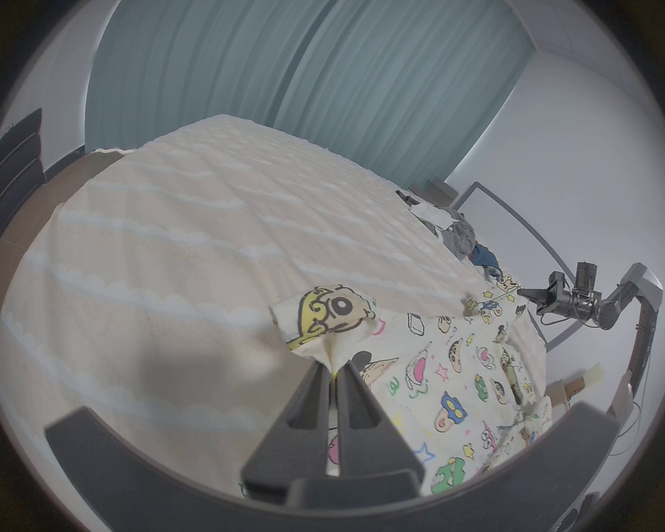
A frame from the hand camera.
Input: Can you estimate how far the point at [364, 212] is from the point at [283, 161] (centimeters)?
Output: 26.0 cm.
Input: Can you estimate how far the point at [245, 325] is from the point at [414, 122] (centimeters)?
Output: 169.0 cm.
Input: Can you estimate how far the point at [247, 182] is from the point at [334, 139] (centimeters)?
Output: 115.3 cm.
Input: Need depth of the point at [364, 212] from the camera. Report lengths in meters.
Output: 0.426 m.
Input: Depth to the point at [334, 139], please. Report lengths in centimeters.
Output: 112.5 cm.
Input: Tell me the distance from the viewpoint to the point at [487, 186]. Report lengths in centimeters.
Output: 123.6 cm.
